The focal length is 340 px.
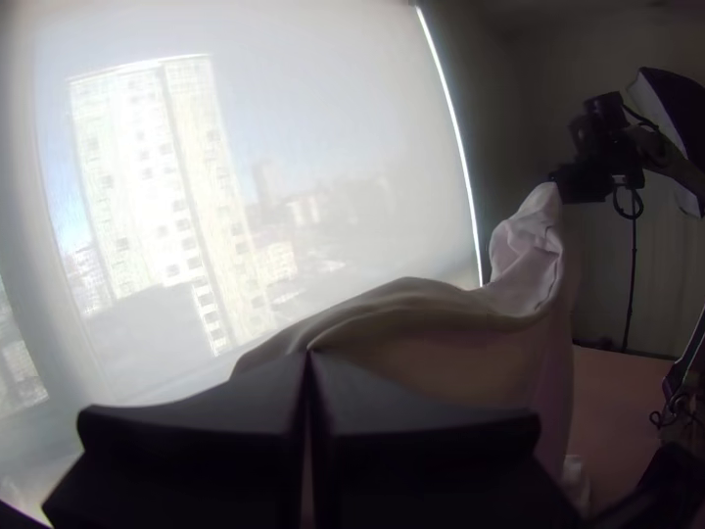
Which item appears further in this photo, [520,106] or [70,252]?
[520,106]

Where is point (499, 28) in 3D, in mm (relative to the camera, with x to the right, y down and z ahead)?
(868, -1287, 1404)

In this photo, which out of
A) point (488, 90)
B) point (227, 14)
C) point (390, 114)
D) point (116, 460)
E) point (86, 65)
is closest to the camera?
point (116, 460)

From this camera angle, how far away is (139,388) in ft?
1.86

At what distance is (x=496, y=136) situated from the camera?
1365 millimetres

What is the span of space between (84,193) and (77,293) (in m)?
0.20

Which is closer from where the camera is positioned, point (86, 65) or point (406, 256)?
point (86, 65)

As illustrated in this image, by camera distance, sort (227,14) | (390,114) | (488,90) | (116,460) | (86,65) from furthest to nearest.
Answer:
(488,90) → (390,114) → (227,14) → (86,65) → (116,460)

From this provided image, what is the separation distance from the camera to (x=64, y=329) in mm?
466

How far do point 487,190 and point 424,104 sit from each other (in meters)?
0.46

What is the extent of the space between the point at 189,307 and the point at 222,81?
0.52 metres

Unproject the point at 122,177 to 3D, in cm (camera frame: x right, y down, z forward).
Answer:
(-45.1, -17.9, 54.5)

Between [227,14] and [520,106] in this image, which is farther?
[520,106]

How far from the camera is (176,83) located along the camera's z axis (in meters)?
0.59

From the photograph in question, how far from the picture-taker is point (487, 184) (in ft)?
4.26

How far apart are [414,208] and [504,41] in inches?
54.15

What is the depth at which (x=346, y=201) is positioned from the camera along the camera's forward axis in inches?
34.86

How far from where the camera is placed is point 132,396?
557 millimetres

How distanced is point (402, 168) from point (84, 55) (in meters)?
0.92

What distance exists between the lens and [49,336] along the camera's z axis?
1.448 feet

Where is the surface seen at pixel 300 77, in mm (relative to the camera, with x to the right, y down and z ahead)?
(-123, -489, 780)

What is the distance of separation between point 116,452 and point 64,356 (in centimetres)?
68.9

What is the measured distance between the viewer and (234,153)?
0.69 metres
